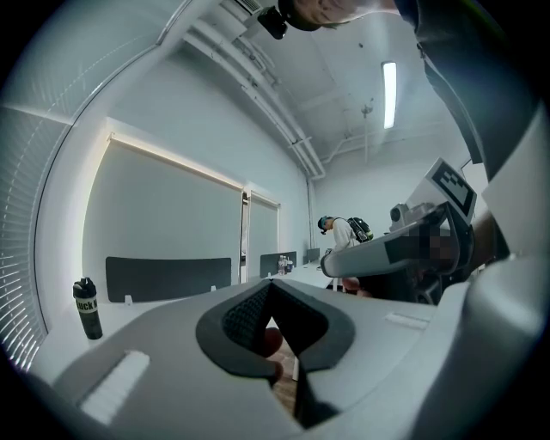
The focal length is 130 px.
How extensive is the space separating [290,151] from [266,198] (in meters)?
1.400

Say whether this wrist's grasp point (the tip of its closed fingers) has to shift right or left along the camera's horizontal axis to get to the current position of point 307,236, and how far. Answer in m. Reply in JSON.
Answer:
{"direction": "right", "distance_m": 0.706}

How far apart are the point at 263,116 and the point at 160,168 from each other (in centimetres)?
175.2

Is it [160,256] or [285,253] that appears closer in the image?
[160,256]

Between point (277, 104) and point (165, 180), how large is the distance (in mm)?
1812

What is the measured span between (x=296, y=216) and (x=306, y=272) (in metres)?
1.140

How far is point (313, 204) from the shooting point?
316.8cm

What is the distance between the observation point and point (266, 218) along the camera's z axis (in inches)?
71.60

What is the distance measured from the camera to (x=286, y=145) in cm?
238.5

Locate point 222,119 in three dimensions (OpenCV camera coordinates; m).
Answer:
(-0.564, -1.078, 1.136)

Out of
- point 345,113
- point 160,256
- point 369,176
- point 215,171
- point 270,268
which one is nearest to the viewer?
point 160,256

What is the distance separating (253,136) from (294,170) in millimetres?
1277

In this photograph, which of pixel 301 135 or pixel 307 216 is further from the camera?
pixel 307 216

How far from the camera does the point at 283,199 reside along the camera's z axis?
6.672 feet

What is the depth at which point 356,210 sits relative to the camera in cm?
266.3

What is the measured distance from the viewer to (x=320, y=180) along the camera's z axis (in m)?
3.278

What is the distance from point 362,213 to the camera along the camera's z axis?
8.450 ft

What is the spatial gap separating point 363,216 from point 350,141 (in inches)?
72.15

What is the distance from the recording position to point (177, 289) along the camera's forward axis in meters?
0.603

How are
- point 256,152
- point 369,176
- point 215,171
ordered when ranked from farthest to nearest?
point 369,176 > point 256,152 > point 215,171

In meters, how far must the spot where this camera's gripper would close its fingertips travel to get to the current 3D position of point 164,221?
1.013

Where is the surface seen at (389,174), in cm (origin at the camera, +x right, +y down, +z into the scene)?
(262.3, -101.2, 230.5)

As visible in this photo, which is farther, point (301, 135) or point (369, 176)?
point (369, 176)

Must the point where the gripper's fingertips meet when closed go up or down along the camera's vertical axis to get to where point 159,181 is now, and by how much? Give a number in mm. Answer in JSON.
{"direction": "up", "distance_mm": 324}

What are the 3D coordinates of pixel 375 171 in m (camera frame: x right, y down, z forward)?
(2.358, -1.122, 2.504)

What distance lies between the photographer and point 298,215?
251.7 cm

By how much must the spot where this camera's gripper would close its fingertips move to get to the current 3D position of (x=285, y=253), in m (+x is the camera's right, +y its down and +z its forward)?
(0.134, 0.384, 1.521)
